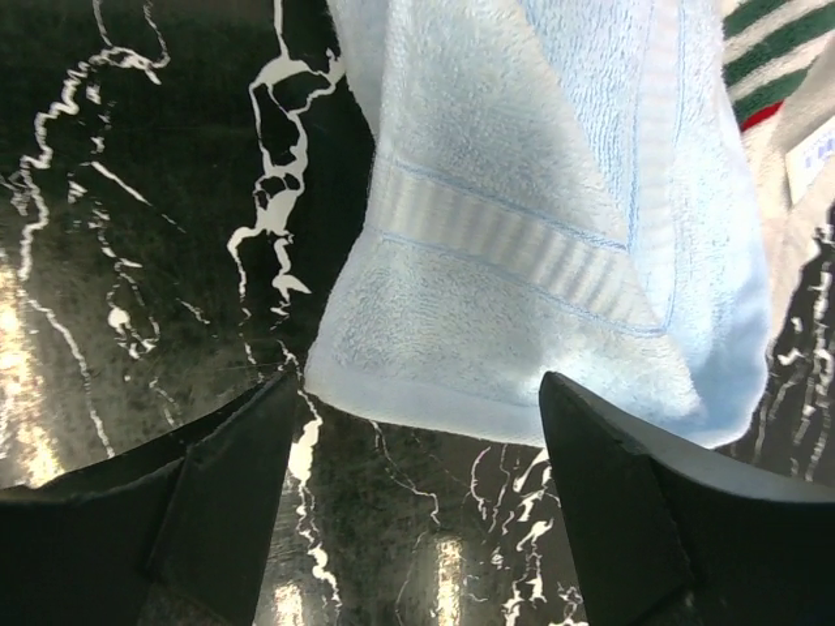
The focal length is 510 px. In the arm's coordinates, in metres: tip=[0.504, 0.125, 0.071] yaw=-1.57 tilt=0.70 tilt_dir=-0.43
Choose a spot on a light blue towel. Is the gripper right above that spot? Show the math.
Light blue towel: pixel (522, 248)
Going straight down, the gripper lands at: (414, 382)
Error right in the image ≈ 0.029 m
Error up in the image ≈ 0.040 m
Image right, in the arm's axes = (cos(yaw), sin(yaw)) = (cos(-1.57), sin(-1.57)) = (0.001, -1.000)
Image up, in the arm's axes = (-sin(yaw), cos(yaw)) = (1.000, 0.001)
Move = error right × image right + error up × image up = 0.029 × (0.001, -1.000) + 0.040 × (1.000, 0.001) = (0.040, -0.029) m
Target = tip + move = (0.504, 0.125) + (0.040, -0.029) = (0.544, 0.096) m
Distance to move = √(0.040² + (-0.029)²) = 0.049 m
Lined up (within 0.02 m)? 0.049 ≥ 0.02, so no
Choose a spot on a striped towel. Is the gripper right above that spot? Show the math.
Striped towel: pixel (771, 52)
Going straight down, the gripper lands at: (414, 382)
Error right in the image ≈ 0.145 m
Error up in the image ≈ 0.104 m
Image right, in the arm's axes = (cos(yaw), sin(yaw)) = (cos(-1.57), sin(-1.57)) = (0.001, -1.000)
Image up, in the arm's axes = (-sin(yaw), cos(yaw)) = (1.000, 0.001)
Move = error right × image right + error up × image up = 0.145 × (0.001, -1.000) + 0.104 × (1.000, 0.001) = (0.104, -0.145) m
Target = tip + move = (0.504, 0.125) + (0.104, -0.145) = (0.608, -0.020) m
Distance to move = √(0.104² + (-0.145)²) = 0.178 m
Lined up (within 0.02 m)? 0.178 ≥ 0.02, so no
